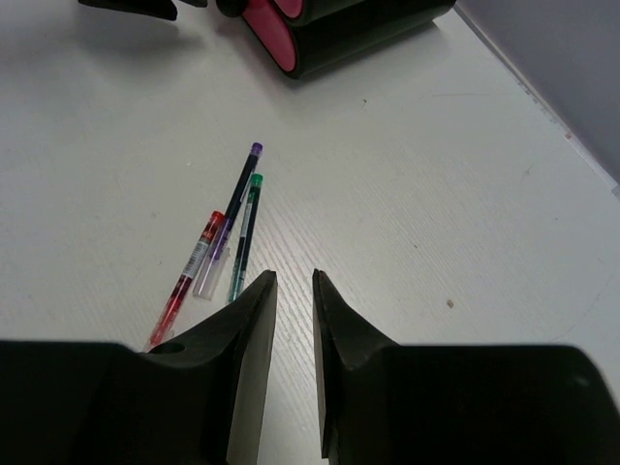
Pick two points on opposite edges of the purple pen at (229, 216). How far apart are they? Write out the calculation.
Actual span ≈ 14.1 cm
Opposite edges: (200, 297), (257, 143)
Apparent span = √((257 - 200)² + (297 - 143)²) = 164 px
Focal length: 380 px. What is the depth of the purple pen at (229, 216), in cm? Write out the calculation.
Distance = focal length · actual span / apparent span = 380 · 14.1 / 164 = 32.7 cm
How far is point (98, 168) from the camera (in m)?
0.32
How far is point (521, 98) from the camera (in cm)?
40.0
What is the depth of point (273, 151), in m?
0.34
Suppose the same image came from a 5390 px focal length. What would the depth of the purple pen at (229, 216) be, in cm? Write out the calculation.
Distance = focal length · actual span / apparent span = 5390 · 14.1 / 164 = 463.4 cm
